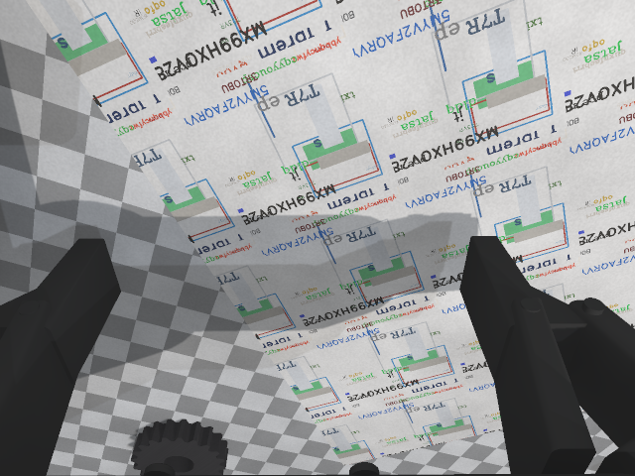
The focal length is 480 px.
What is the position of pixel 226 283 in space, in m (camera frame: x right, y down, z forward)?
(-0.033, 0.016, 0.174)

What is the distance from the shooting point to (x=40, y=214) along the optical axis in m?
0.156

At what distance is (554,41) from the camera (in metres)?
0.127

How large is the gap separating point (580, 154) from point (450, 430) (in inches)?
5.68

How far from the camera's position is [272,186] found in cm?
15.1

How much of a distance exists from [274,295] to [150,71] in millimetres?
86

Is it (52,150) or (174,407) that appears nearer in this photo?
(52,150)

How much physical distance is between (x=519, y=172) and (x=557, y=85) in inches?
1.07

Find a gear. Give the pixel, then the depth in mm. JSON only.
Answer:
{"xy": [181, 443], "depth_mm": 216}

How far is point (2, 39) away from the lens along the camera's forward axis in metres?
0.125

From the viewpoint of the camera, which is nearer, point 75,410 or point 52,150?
point 52,150

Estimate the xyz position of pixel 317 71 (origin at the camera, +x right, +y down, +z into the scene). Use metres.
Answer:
(0.000, -0.045, 0.131)

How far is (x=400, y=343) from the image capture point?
0.193m

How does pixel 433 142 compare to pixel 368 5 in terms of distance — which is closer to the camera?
pixel 368 5

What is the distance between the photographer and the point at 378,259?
0.553 feet

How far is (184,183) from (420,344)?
0.365 ft

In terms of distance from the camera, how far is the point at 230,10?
4.79 inches

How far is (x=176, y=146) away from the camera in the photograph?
0.469 ft
